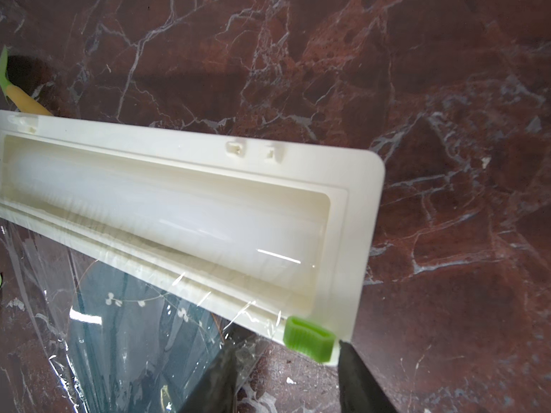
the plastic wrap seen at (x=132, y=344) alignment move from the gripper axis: Left 0.169 m; down 0.149 m.
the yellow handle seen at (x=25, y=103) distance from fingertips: 0.423 m.
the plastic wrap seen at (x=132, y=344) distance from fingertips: 0.252 m.
